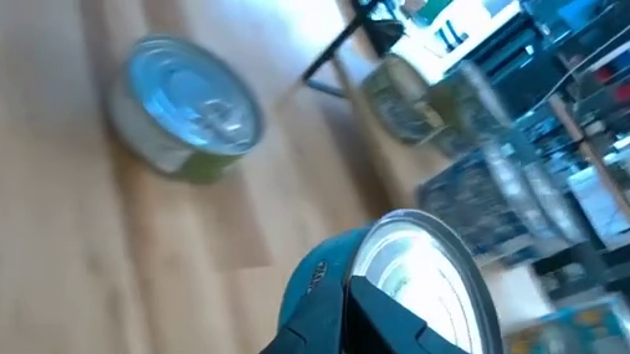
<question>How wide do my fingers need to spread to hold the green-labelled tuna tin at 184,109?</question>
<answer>0.075 metres</answer>
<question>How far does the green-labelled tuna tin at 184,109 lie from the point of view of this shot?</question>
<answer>0.220 metres</answer>
